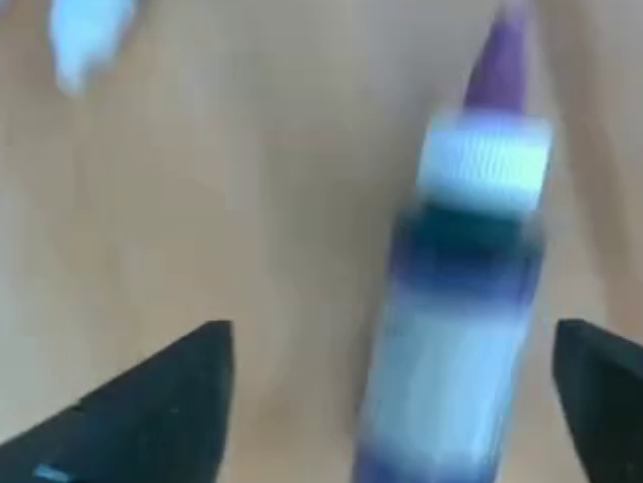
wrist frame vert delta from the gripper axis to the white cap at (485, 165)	25 mm up
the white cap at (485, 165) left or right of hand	right
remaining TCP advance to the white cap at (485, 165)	33 mm
